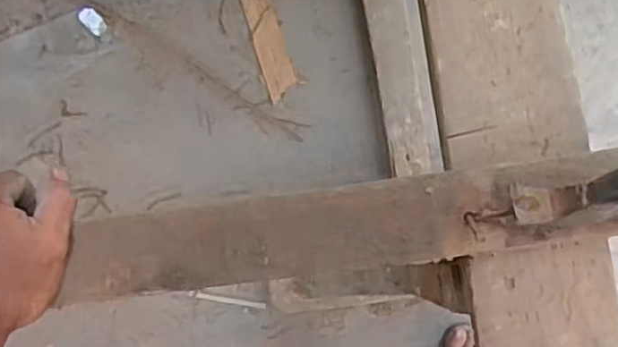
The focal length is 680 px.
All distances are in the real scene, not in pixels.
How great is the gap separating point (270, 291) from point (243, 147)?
0.281 m

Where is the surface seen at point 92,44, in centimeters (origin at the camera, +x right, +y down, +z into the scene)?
(-41.9, -25.1, 133.4)

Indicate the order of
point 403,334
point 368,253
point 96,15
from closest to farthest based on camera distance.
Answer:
point 368,253
point 403,334
point 96,15

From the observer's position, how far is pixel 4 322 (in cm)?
44.1

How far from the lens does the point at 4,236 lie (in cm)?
45.3

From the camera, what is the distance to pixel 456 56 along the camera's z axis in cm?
51.5

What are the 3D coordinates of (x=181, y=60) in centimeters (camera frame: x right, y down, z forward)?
(-24.5, -21.8, 132.0)

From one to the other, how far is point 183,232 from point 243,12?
92.1cm

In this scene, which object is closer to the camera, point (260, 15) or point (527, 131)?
point (527, 131)

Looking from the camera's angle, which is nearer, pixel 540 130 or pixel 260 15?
pixel 540 130

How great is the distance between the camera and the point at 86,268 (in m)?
0.476

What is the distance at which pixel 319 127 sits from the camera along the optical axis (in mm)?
1274

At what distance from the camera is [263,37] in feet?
4.291

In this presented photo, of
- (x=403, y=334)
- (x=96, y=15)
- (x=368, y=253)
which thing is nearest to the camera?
(x=368, y=253)

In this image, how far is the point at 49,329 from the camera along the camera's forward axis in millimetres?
1220

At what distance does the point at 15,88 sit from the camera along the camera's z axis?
1.344 metres

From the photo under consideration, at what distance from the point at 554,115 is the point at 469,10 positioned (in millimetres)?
103

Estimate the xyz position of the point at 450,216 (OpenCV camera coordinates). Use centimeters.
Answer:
(9.7, 3.0, 46.0)

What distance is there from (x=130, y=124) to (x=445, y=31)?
923 mm

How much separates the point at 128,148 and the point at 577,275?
0.999 metres

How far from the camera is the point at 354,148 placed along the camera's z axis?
4.103ft

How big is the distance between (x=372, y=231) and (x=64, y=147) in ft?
3.303

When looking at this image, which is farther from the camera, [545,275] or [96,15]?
[96,15]
